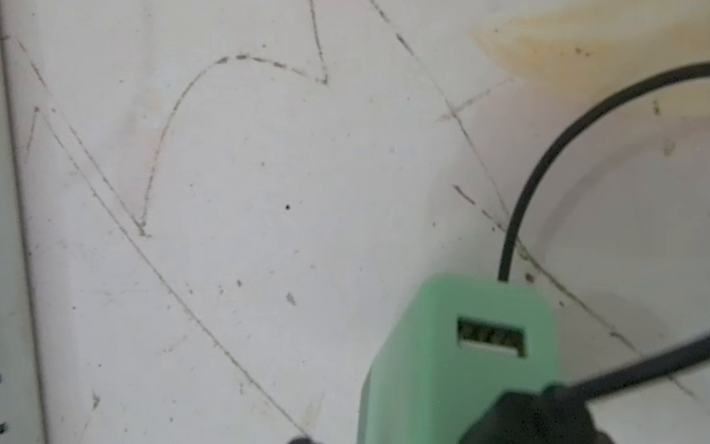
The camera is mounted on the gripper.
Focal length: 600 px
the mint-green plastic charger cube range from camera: 8.6 cm
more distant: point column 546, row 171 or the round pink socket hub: No round pink socket hub in this image
